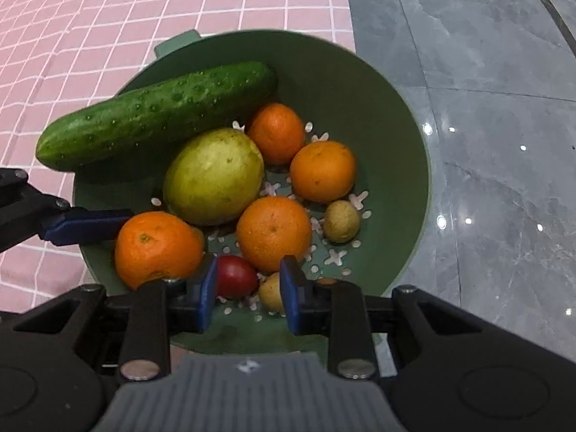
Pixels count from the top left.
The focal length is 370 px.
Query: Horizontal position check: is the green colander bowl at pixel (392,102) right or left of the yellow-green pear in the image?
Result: right
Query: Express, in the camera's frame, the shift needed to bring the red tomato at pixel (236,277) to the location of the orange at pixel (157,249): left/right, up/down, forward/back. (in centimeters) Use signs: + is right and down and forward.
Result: (-3.7, -2.5, -4.4)
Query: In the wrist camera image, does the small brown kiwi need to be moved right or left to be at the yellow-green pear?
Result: left
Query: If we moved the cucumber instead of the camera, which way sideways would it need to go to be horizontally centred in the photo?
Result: right
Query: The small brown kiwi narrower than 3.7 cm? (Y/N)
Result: Y.
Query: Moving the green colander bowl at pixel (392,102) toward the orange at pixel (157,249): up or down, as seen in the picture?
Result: down
